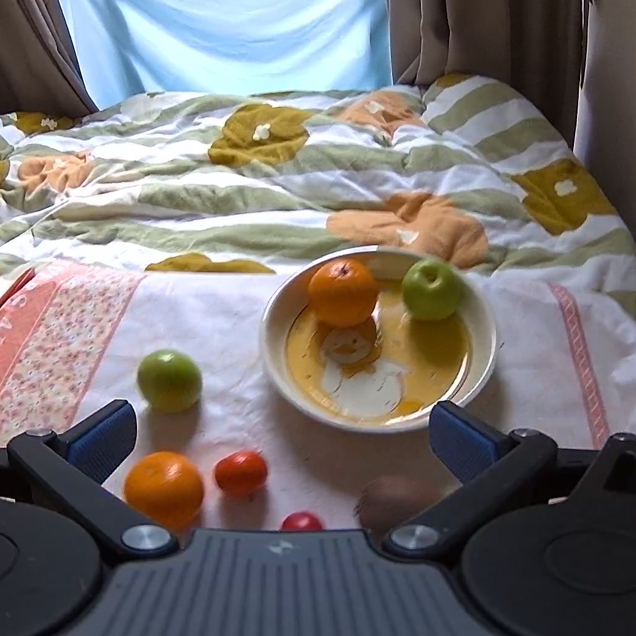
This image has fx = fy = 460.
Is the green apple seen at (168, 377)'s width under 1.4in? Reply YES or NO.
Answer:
NO
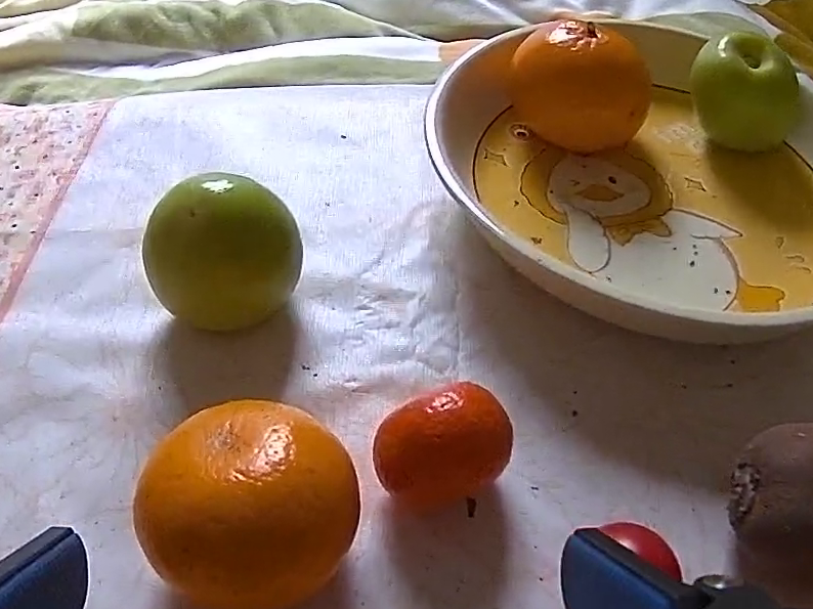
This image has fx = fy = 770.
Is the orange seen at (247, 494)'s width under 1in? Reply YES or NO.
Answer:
NO
